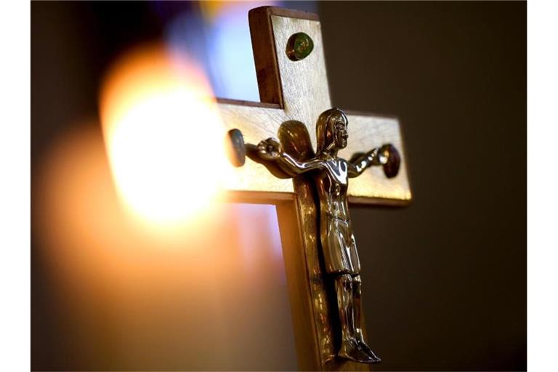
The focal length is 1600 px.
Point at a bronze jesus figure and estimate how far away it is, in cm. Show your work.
Position in the image: (336, 215)
Opposite edges: (320, 115), (360, 361)
Apparent span = sqrt((360 - 320)^2 + (361 - 115)^2) = 249 px
Physical span ≈ 13.8 cm
Depth = focal length * physical span / apparent span = 1600 * 13.8 / 249 = 88.7 cm
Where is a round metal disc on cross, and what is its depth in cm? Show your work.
Position in the image: (235, 147)
Opposite edges: (232, 129), (238, 166)
Apparent span = sqrt((238 - 232)^2 + (166 - 129)^2) = 37 px
Physical span ≈ 2.0 cm
Depth = focal length * physical span / apparent span = 1600 * 2.0 / 37 = 86.5 cm
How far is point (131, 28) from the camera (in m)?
1.06
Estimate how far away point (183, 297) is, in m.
1.07
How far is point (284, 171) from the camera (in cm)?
87.5
